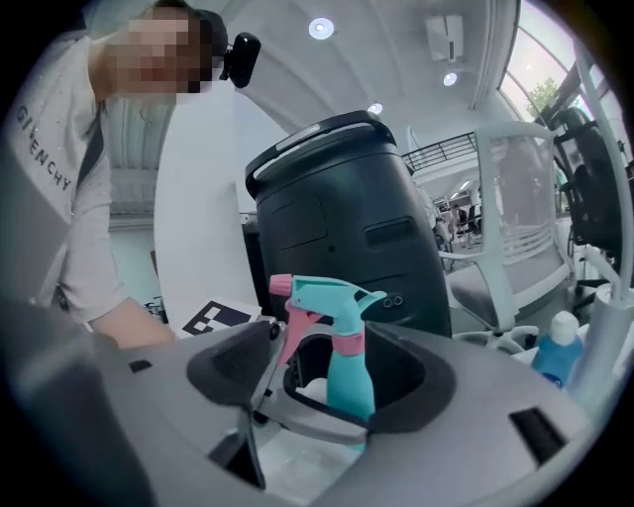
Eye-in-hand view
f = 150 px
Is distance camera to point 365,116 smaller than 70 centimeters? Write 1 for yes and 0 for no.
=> 1
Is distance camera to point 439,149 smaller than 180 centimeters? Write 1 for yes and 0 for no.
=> 0
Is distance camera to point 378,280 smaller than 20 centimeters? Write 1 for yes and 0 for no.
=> 0
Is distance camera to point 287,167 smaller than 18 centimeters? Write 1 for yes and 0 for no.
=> 0
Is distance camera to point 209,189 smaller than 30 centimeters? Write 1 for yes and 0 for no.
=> 0
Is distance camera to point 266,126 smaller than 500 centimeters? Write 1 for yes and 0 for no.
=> 1
